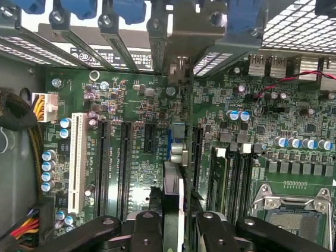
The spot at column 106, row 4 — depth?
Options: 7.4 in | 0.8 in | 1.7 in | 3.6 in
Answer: 3.6 in
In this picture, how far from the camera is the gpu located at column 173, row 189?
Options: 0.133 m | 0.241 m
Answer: 0.133 m
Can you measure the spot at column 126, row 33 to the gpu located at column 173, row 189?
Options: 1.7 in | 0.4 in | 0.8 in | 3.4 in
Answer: 3.4 in
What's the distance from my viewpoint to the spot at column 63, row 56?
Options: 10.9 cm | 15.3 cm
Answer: 15.3 cm
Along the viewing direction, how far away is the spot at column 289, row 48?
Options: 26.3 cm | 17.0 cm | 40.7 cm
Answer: 17.0 cm
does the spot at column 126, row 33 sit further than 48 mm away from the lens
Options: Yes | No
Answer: Yes
